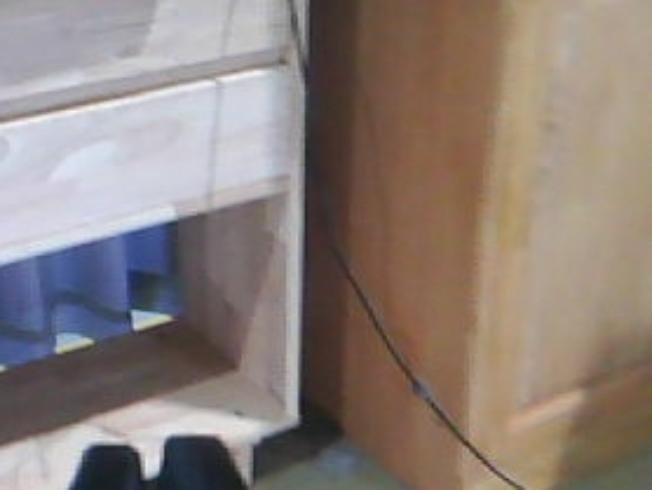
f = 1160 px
The estimated depth of the spot at pixel [287, 109] from the camera is 1.31 m.
The estimated depth of the spot at pixel [291, 432] from the camera is 1.70 m.
The estimated depth of the spot at pixel [134, 141] from the camera is 1.21 m.
The estimated depth of the spot at pixel [123, 200] from the camera is 1.23 m.
The estimated depth of the spot at pixel [144, 399] from the camera is 1.55 m.
The estimated depth of the spot at pixel [235, 216] from the camera is 1.52 m.
